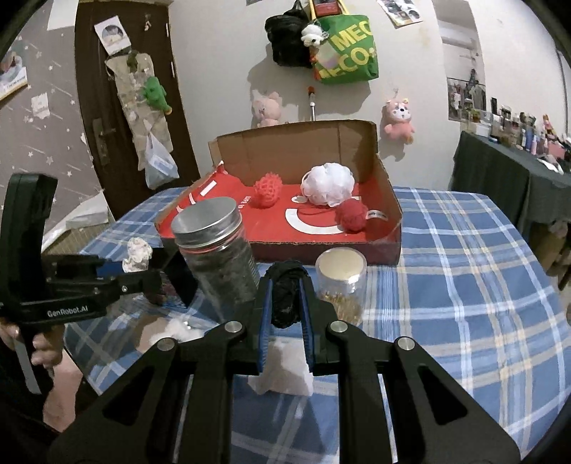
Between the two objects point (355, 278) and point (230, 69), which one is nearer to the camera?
point (355, 278)

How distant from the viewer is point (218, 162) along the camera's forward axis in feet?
1.61

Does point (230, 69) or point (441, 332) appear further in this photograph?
point (230, 69)

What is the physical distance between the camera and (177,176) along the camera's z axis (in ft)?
3.82

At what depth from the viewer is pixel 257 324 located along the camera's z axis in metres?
0.08

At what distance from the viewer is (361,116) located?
1.08 meters

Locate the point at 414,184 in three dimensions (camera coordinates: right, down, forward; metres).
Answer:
(0.816, -0.269, 1.185)

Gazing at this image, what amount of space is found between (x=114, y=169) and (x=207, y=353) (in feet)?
4.17

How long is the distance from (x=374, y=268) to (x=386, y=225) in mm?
62

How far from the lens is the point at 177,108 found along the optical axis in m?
1.28

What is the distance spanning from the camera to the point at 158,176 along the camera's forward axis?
1089 millimetres

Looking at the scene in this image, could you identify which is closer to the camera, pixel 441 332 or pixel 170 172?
pixel 441 332

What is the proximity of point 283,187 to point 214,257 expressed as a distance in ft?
1.17

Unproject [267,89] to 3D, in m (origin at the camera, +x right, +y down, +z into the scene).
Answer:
(-0.101, -0.830, 1.137)

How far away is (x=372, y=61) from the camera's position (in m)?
0.75

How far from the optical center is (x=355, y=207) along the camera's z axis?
0.31 meters

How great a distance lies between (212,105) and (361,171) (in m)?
1.28

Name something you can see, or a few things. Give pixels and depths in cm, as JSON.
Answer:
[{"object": "small pale tuft", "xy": [137, 255], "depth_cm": 16.3}, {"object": "table", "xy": [464, 271], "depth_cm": 20.5}, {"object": "red yarn ball", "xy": [352, 215], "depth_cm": 30.4}]
